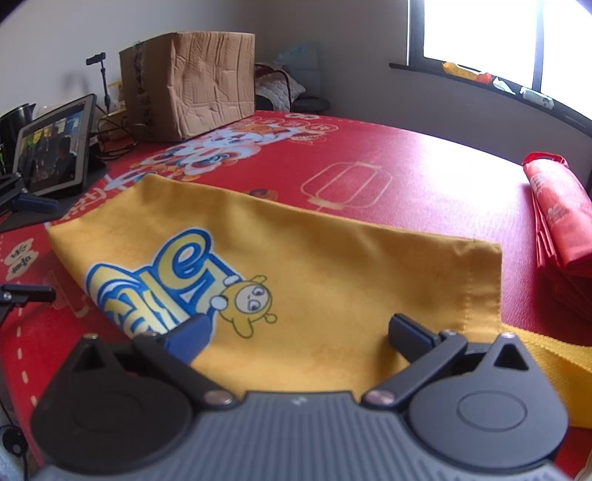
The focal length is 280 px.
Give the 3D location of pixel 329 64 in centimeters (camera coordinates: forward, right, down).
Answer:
(124.2, 17.3, -102.5)

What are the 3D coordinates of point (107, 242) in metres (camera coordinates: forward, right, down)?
(0.219, -0.184, -0.010)

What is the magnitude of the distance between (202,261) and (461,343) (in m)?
0.185

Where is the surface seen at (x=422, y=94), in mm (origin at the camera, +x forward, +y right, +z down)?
(1117, 630, -797)

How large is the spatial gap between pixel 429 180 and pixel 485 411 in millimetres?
366

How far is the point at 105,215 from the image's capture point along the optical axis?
0.255m

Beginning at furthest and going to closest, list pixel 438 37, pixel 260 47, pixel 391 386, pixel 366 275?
pixel 260 47
pixel 438 37
pixel 366 275
pixel 391 386

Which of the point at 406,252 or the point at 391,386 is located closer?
the point at 391,386

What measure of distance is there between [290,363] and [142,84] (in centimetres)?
61.9

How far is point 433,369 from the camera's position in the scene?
0.067m

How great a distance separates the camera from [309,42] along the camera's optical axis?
1176 mm

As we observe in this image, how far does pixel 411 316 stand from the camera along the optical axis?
160mm

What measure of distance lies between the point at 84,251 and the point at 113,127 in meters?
0.641

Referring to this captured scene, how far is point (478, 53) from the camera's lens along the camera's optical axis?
0.899 meters

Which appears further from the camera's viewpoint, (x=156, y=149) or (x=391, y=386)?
(x=156, y=149)

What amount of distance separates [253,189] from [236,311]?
7.40 inches

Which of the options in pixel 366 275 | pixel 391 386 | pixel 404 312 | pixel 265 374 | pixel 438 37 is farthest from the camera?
pixel 438 37

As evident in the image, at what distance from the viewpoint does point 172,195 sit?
268 millimetres

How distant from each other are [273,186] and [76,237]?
0.232m

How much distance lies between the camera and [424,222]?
261 mm

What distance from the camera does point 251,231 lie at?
9.02 inches

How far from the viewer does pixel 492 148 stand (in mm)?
1060

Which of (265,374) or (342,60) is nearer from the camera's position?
(265,374)
